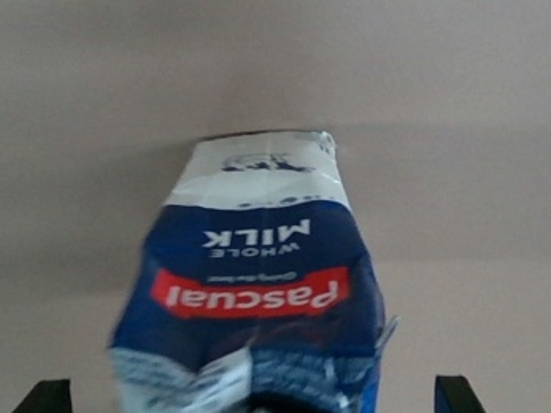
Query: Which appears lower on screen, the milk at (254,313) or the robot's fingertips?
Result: the robot's fingertips
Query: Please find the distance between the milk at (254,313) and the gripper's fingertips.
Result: roughly 0.9in
